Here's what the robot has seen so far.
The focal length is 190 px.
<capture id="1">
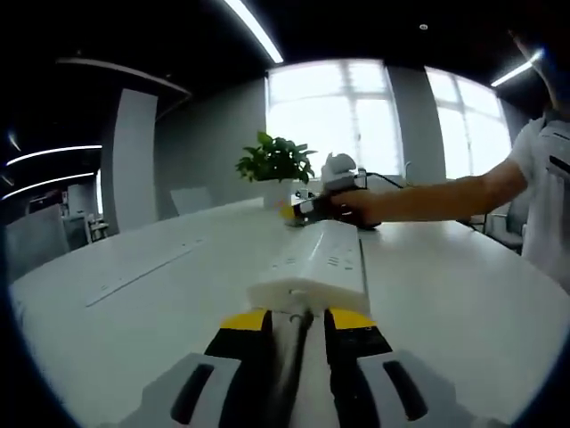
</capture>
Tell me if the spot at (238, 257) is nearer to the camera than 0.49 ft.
No.
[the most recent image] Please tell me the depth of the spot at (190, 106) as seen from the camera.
8.2 ft.
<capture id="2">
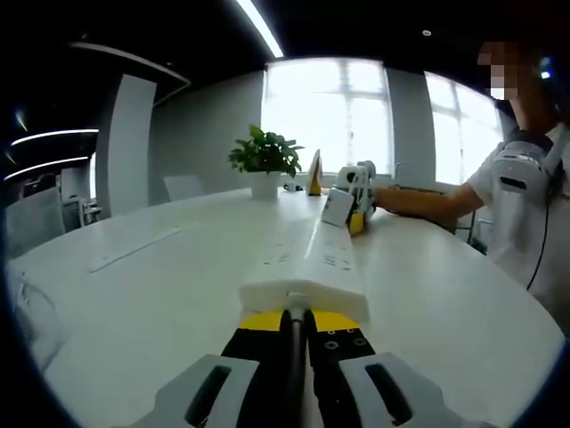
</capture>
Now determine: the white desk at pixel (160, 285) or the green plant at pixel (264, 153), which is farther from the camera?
The green plant.
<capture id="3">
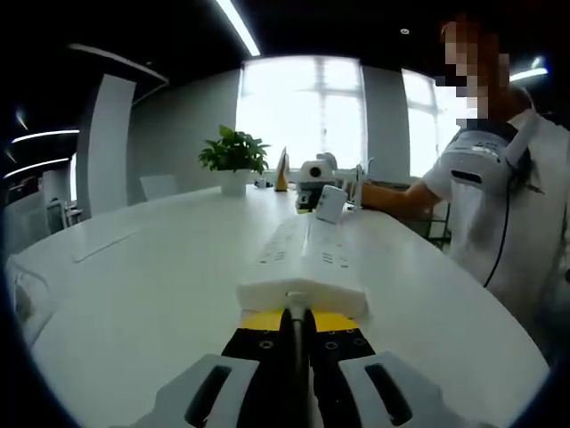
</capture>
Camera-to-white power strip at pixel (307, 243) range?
0.6 ft.
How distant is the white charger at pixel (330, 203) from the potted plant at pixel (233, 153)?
2.4 ft.
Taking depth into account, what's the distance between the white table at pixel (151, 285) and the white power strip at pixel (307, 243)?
0.5 ft.
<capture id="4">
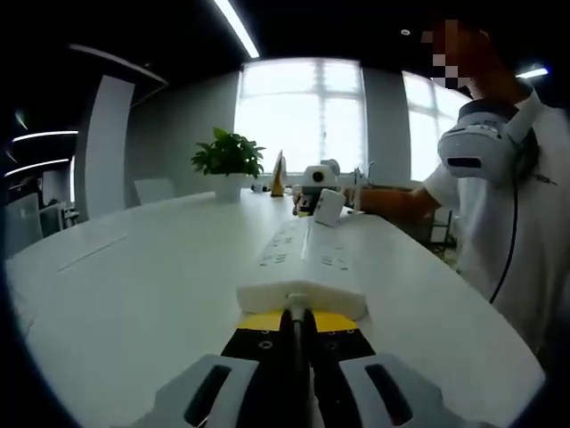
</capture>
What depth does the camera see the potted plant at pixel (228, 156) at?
2.7 ft.
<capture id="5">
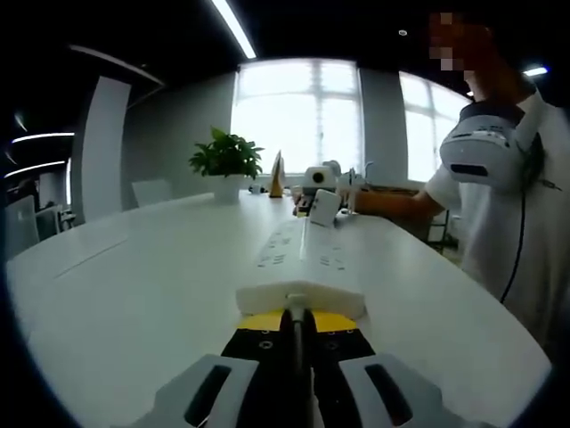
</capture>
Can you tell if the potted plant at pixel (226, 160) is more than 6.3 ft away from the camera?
No.
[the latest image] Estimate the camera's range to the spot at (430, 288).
0.5 ft.
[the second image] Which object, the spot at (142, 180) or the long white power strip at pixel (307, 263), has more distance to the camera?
The spot at (142, 180).
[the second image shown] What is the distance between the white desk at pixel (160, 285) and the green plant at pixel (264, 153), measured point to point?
2.6 ft.
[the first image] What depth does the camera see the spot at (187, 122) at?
8.4 ft.
